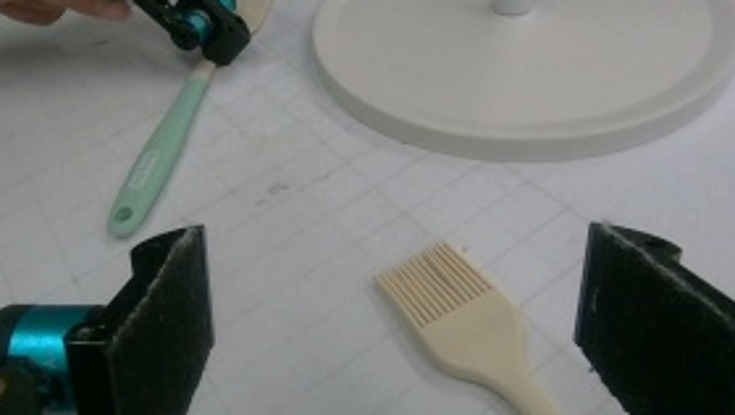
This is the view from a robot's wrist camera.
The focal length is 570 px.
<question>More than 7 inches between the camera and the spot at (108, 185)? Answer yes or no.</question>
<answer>yes</answer>
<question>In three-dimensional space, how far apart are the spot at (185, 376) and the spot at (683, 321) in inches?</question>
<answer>Somewhere around 2.9 inches.</answer>
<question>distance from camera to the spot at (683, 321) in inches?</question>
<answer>Looks like 3.1 inches.</answer>
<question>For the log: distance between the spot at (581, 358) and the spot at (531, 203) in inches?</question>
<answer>roughly 2.6 inches</answer>
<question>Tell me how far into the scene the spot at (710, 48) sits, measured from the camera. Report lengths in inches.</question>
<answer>Roughly 10.3 inches.</answer>
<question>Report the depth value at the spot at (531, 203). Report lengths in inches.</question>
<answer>Its depth is about 8.8 inches.</answer>
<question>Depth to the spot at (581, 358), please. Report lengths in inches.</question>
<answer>Its depth is about 7.0 inches.</answer>
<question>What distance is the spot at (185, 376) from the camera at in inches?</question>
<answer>I'd say 3.5 inches.</answer>
